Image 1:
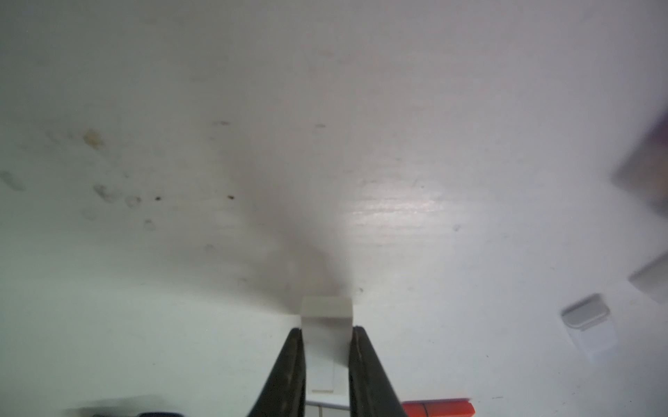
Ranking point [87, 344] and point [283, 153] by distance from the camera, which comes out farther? Looks like point [87, 344].
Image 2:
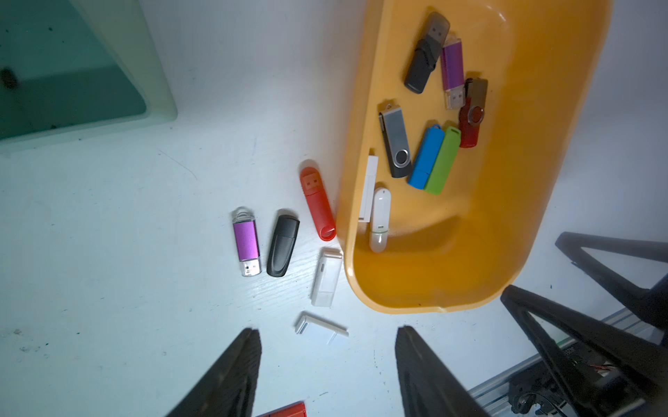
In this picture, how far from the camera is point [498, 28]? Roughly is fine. Estimated at 20 cm.
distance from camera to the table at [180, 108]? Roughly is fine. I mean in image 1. Close to 6 cm.
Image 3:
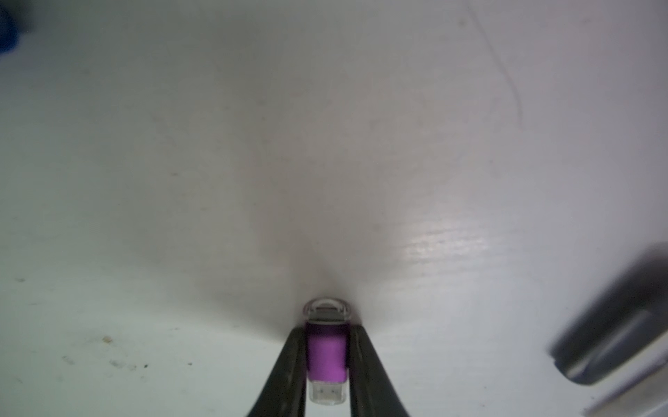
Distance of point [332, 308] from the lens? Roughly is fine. It's 8 cm away.
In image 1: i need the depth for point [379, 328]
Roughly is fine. 11 cm, roughly.
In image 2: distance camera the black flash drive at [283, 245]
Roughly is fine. 20 cm or so.
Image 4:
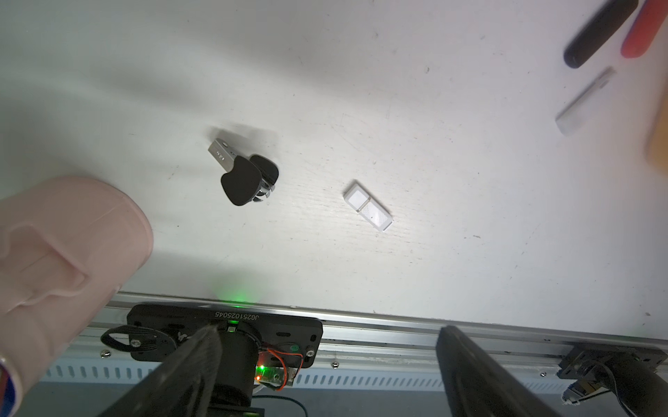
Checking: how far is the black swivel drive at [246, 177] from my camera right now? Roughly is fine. Around 16 cm.
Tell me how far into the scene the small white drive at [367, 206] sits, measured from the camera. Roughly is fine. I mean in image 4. Roughly 22 cm from the viewpoint.
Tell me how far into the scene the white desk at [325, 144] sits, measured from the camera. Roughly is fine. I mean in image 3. Looks like 6 cm.
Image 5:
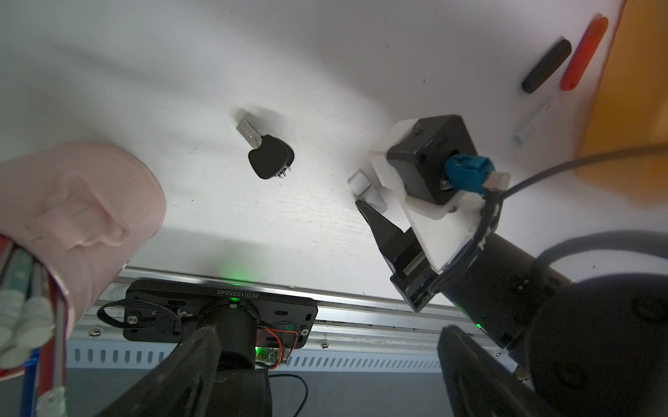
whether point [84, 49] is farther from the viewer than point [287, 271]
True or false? false
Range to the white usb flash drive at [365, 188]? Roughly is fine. Roughly 25 cm from the viewpoint.
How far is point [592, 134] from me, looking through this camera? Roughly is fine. 28 cm.
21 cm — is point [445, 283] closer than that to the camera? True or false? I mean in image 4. false
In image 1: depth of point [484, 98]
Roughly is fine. The camera is 6 cm from point [484, 98].
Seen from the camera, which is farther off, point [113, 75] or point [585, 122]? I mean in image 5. It's point [585, 122].
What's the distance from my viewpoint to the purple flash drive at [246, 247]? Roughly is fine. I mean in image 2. 19 cm from the camera.
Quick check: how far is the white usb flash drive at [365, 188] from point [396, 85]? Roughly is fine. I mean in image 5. About 10 cm.
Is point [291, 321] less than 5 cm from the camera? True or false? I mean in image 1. false
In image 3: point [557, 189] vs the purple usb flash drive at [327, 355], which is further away Looks like the purple usb flash drive at [327, 355].
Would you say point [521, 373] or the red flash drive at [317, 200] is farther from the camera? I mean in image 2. Farther: point [521, 373]
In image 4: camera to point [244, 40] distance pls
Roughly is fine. About 16 cm.
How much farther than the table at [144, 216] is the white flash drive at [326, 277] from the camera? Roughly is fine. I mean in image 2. Depth difference is 5 cm.
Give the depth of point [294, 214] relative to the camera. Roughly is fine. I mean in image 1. About 8 cm.
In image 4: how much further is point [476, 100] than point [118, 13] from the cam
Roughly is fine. It's 5 cm farther away.
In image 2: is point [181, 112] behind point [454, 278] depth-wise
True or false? false
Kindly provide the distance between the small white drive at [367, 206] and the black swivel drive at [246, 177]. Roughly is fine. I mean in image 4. It's about 11 cm.
